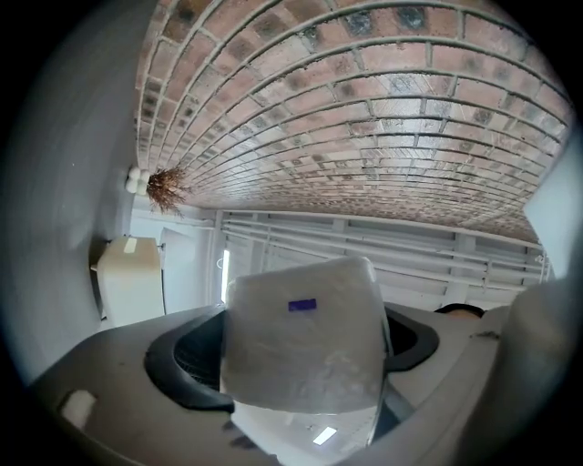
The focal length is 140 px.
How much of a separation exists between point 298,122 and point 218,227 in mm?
3211

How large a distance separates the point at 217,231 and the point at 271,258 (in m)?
1.539

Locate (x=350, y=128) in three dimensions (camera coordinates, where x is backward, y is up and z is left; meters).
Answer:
(-0.291, 0.273, -0.150)

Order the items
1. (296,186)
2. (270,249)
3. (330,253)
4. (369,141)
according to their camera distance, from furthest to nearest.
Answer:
(270,249) → (330,253) → (296,186) → (369,141)

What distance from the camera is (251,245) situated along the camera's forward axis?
2.563 m

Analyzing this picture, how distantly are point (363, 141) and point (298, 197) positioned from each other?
76.1 cm

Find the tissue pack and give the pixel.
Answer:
(306, 341)

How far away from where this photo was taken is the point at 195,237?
3.050 metres

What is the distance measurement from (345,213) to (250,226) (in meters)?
1.701

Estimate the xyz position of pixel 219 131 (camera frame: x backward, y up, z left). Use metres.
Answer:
(-0.364, 0.340, 0.242)

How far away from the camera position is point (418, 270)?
3.559 feet

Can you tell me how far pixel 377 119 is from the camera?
0.768 ft

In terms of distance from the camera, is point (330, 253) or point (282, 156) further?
point (330, 253)

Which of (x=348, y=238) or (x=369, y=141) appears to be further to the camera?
(x=348, y=238)

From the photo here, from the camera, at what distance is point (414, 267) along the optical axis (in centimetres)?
115.5

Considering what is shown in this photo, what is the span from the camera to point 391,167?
0.404 meters

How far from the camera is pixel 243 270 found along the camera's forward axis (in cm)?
293.4

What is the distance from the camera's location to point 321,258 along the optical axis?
6.586ft
